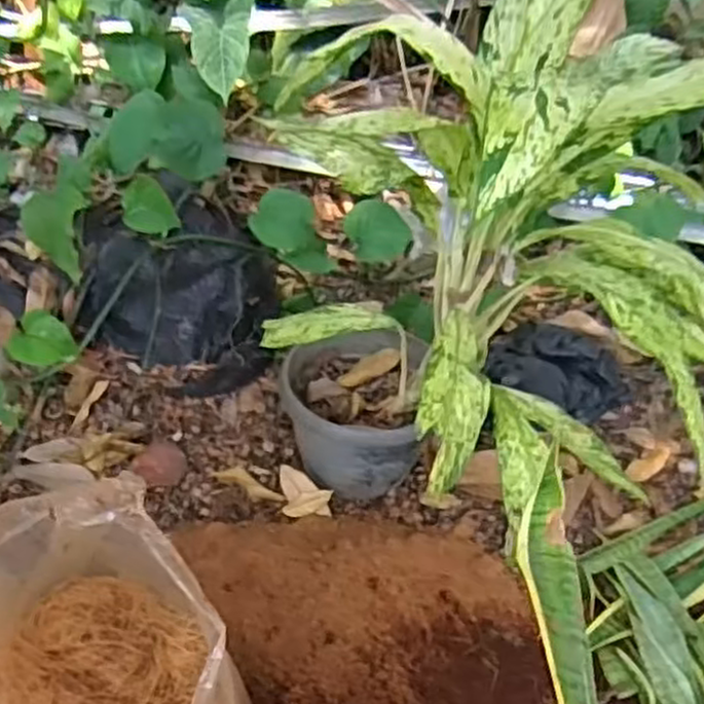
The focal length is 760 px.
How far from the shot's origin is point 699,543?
1.098 m

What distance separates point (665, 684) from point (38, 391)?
94.1 cm

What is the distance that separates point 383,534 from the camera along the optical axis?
1.015 metres

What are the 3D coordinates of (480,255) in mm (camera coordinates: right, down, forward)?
(140, -103, 919)

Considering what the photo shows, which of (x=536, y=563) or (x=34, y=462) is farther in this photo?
(x=34, y=462)

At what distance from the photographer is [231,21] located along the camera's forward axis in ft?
4.675

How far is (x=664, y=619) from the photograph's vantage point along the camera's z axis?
38.32 inches

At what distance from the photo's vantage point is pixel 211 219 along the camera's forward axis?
4.062 ft

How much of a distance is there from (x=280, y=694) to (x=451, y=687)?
216 mm

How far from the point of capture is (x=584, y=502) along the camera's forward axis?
1142 mm

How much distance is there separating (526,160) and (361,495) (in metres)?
0.586

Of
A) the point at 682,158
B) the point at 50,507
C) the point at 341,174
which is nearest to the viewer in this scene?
the point at 50,507

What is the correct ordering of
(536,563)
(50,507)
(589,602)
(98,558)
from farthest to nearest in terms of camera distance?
(589,602) > (98,558) > (50,507) > (536,563)

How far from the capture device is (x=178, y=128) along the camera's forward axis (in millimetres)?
1260

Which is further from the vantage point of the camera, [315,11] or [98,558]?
[315,11]

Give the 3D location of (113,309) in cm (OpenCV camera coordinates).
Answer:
(-38.2, -6.4, 119.7)

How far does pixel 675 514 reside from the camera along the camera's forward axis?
3.744 ft

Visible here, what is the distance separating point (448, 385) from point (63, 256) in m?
0.732

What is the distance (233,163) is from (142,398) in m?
0.650

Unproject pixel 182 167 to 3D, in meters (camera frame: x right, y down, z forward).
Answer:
(-0.279, -0.291, 1.261)

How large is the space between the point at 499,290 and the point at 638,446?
44.4 centimetres

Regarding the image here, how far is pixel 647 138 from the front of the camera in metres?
1.679

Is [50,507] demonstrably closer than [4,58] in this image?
Yes
